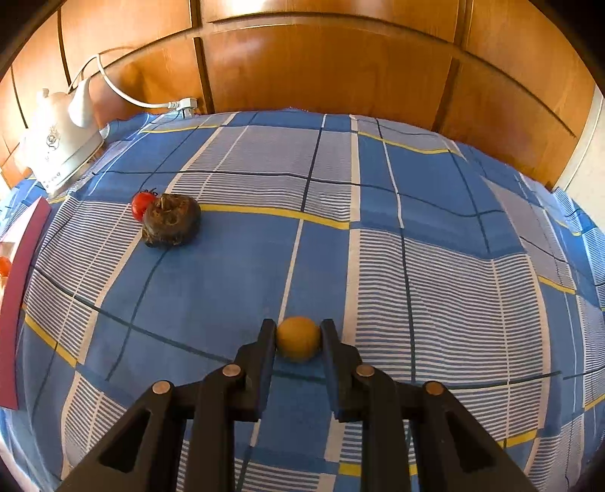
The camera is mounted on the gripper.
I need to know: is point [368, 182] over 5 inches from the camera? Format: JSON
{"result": true}
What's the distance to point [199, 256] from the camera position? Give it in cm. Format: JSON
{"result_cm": 15}
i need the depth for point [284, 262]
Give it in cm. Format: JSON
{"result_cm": 15}
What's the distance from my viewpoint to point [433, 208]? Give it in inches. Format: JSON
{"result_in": 7}
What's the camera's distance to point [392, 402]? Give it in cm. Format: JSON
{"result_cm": 6}
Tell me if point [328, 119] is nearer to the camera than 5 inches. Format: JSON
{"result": false}
